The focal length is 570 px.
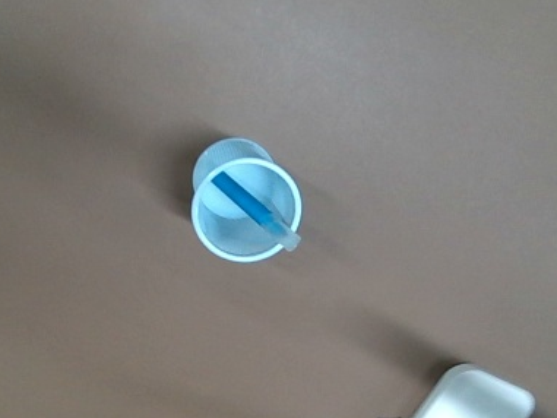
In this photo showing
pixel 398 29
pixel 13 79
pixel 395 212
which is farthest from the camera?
pixel 395 212

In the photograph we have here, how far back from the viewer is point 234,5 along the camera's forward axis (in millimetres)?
504

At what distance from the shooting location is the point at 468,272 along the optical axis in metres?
0.621

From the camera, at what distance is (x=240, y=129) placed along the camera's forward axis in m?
0.538

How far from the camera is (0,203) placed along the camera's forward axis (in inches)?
20.70

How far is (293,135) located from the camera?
547 mm

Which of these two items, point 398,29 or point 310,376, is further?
point 310,376

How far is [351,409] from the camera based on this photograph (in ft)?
2.150

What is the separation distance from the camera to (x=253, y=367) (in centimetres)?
62.0

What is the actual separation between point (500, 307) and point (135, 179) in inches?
16.61

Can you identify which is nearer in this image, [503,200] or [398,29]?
[398,29]

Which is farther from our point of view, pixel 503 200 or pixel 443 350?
pixel 443 350

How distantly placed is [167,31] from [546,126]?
38.2 centimetres

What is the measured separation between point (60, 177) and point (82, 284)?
0.112 metres

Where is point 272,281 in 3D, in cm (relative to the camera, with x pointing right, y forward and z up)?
(-0.7, 59.1, -7.6)

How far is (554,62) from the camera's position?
1.845 ft

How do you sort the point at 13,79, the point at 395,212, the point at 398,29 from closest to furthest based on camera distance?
1. the point at 13,79
2. the point at 398,29
3. the point at 395,212

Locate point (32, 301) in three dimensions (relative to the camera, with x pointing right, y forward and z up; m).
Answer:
(-0.251, 0.560, -0.095)

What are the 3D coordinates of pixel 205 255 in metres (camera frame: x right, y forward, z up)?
(-0.075, 0.572, -0.047)

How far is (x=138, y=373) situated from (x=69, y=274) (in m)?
0.135

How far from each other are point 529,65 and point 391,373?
356 millimetres

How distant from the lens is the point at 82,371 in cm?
59.2

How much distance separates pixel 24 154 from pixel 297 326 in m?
0.328
